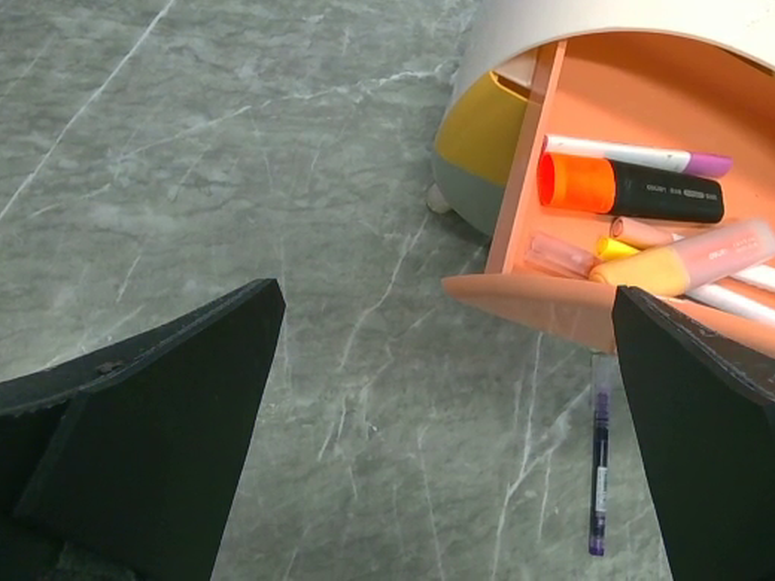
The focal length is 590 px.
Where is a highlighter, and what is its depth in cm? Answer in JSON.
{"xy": [584, 185], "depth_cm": 26.8}
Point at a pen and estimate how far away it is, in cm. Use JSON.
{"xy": [601, 365], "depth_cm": 46.2}
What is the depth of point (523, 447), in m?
0.416
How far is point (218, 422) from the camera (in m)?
0.114
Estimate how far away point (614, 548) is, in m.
0.417
